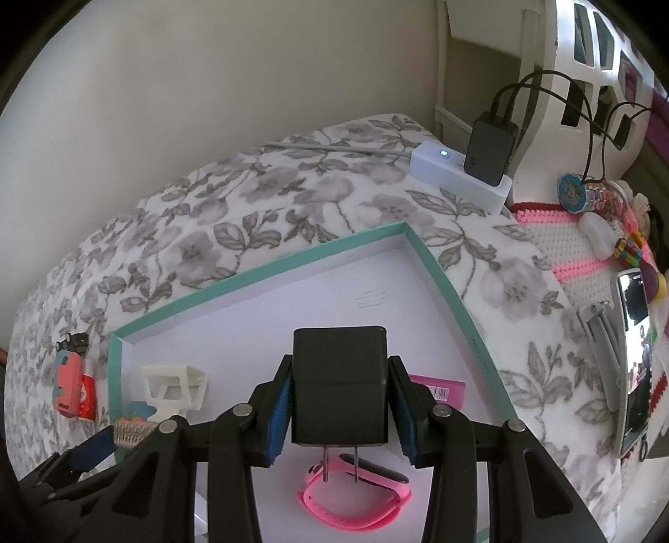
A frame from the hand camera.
point (259, 83) z distance from camera: 29.3 cm
point (437, 85) z distance from camera: 34.2 cm
point (194, 239) z distance from camera: 24.9 cm
point (386, 290) z distance from camera: 19.7 cm
point (210, 344) z distance from camera: 19.0 cm
point (145, 404) z distance from camera: 15.2 cm
